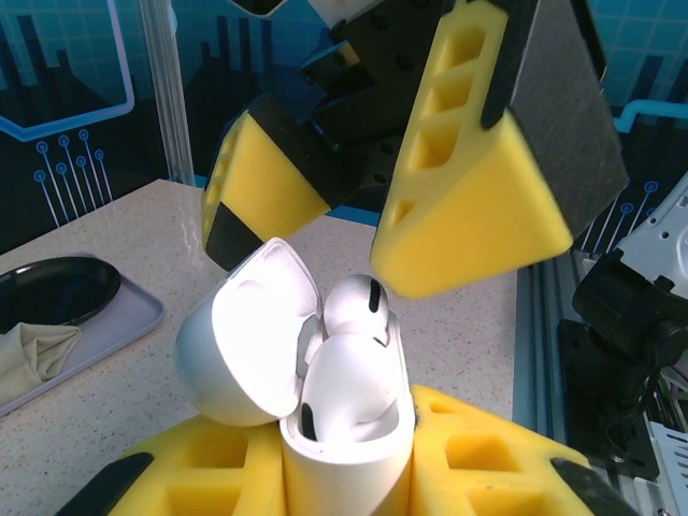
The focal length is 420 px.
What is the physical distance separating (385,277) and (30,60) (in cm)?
72.6

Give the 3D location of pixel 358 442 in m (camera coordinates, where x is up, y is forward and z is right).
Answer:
(-0.031, 0.071, 0.002)

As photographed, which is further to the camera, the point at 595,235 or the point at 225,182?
the point at 595,235

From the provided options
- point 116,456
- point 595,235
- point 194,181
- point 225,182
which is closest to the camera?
point 225,182

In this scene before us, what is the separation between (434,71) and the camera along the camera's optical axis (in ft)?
0.30

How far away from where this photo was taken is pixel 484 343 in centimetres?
49.4

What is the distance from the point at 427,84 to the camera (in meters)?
0.09

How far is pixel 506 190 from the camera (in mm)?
78

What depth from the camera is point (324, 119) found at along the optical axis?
0.617ft

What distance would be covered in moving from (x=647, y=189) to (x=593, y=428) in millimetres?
402

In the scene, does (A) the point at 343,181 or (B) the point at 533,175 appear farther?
(A) the point at 343,181

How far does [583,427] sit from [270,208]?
1.257ft

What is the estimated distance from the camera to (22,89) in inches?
22.86

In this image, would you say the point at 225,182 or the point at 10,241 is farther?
the point at 10,241

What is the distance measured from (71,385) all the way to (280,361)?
0.44m

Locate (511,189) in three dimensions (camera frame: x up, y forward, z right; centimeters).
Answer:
(1.3, 7.7, 3.1)

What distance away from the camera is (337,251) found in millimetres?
654

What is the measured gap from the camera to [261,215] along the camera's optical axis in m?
0.17

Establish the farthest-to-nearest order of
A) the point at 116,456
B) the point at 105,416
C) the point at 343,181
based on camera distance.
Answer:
the point at 105,416, the point at 116,456, the point at 343,181

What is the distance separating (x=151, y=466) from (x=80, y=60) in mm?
775

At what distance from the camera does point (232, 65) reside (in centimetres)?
75.5

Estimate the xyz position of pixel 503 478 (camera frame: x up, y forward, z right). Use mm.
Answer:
(-33, 62, 24)

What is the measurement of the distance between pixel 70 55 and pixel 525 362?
0.78 metres
